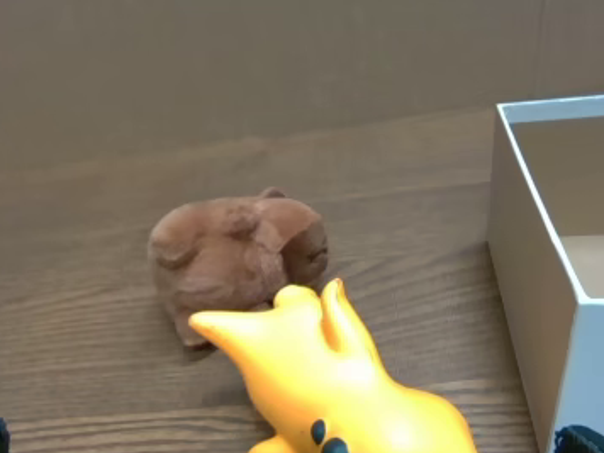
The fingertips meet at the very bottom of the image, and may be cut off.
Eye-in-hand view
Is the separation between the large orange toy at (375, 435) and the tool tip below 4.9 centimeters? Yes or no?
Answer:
no
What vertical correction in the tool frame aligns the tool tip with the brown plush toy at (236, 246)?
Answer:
down by 2.8 inches
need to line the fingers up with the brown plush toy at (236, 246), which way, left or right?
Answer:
left
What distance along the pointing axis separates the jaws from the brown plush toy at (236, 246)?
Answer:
~8.8 inches
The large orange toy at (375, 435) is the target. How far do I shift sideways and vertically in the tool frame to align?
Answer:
right by 1.3 inches, down by 3.1 inches
